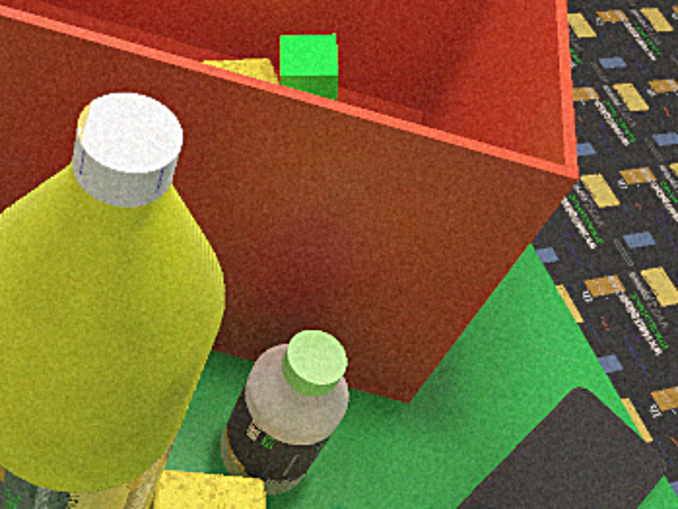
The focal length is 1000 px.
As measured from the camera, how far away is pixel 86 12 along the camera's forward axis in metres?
0.73

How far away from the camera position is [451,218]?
1.601 feet

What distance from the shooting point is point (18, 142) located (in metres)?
0.48

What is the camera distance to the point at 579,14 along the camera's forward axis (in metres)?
2.56

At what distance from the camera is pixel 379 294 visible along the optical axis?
0.54 m

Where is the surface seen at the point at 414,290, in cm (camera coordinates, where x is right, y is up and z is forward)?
(3.9, -1.9, 53.6)

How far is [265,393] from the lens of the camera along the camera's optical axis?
1.661 feet

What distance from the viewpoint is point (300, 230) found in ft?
1.67

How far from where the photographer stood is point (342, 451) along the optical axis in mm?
595

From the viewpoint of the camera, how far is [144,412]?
0.34 m
